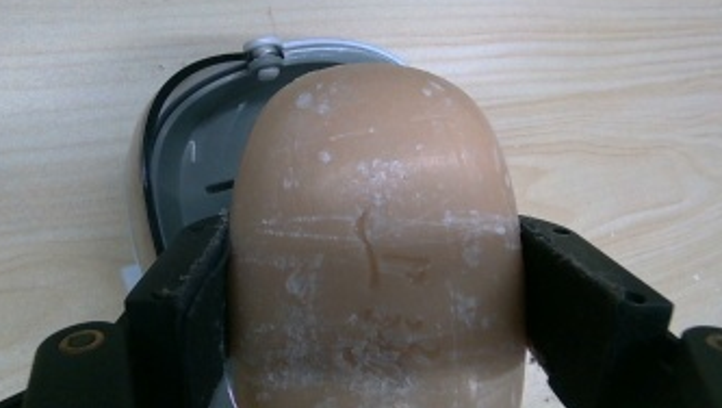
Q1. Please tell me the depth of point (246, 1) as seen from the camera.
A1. About 17.0 cm

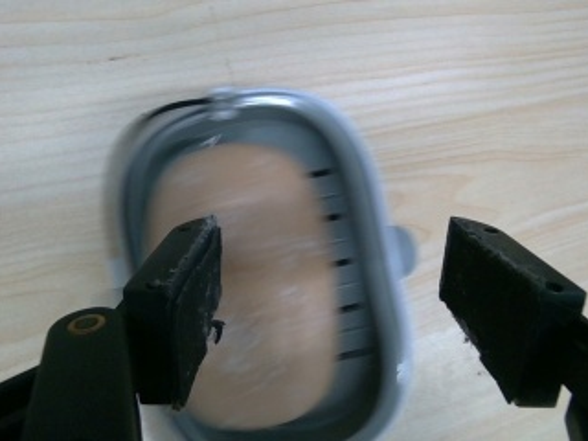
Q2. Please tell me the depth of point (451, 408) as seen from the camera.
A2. About 19.7 cm

